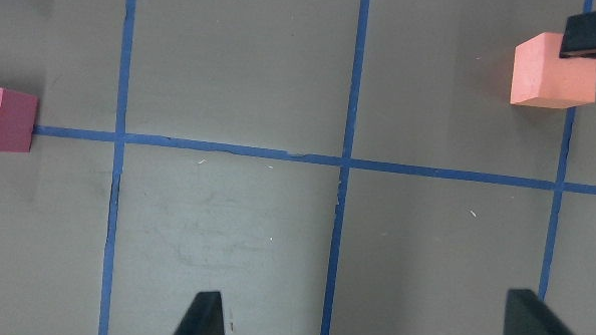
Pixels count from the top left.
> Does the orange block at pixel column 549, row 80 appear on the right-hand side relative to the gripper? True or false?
true
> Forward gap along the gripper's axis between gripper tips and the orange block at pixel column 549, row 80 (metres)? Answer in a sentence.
The remaining forward travel before the fingers are even with the orange block at pixel column 549, row 80 is 0.316 metres.
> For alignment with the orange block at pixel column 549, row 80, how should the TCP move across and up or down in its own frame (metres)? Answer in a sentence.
In the tool frame, pointing the fingers straight at the orange block at pixel column 549, row 80 calls for a shift of 0.192 metres right and 0.078 metres up.
